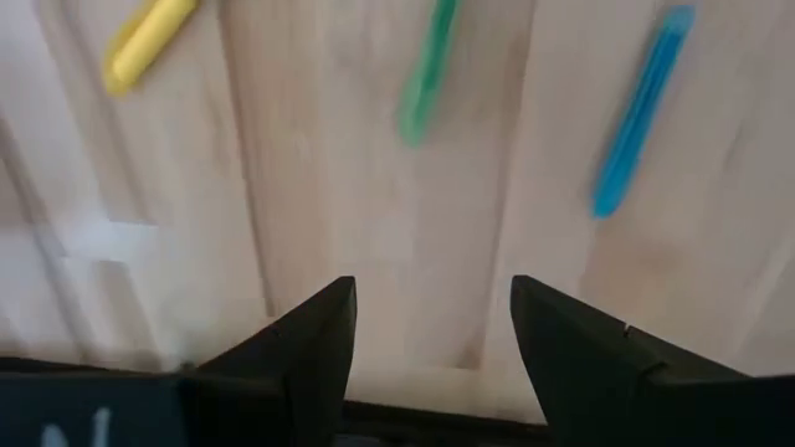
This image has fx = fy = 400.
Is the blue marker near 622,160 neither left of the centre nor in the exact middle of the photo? yes
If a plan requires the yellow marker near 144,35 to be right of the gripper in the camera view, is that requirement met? no
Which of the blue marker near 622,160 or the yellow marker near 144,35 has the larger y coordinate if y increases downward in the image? the blue marker
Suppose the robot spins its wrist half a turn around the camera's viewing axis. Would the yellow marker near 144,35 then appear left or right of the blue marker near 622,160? right
